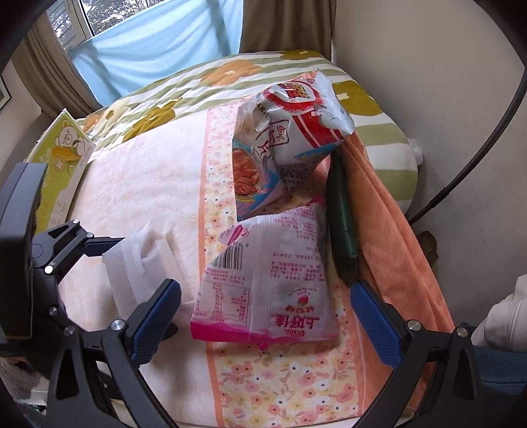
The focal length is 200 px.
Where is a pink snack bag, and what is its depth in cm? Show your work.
Location: (264, 291)
Edge pixels: (201, 282), (324, 269)
Size in pixels = √((324 − 201)² + (282 − 269)²) = 124 px
Real size ≈ 7.2 cm
Distance = focal length × real size ÷ size in pixels = 200 × 7.2 ÷ 124 = 11.6 cm
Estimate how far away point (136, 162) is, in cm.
23.3
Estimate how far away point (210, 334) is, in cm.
10.4
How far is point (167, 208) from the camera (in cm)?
18.7
